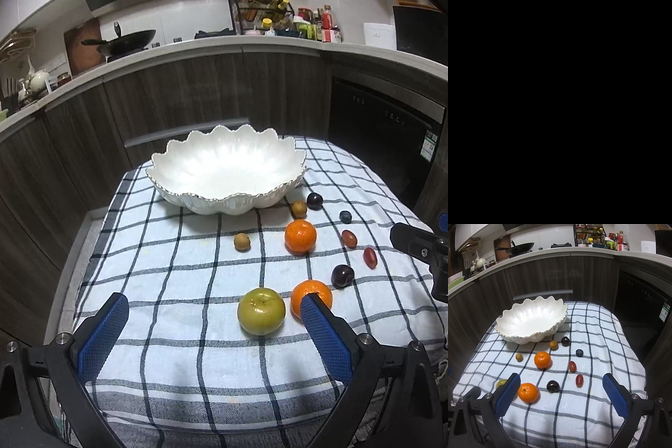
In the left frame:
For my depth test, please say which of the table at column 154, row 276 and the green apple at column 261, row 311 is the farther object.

The table.

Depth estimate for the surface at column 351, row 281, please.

226 millimetres.

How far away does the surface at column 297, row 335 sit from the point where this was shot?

191 millimetres.

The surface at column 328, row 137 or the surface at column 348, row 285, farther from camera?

The surface at column 328, row 137.

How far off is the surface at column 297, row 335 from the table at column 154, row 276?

193 millimetres.

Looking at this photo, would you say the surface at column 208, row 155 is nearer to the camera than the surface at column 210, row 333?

No.

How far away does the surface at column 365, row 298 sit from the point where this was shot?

205 millimetres.

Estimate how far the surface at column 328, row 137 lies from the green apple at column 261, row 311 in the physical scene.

1032 millimetres.

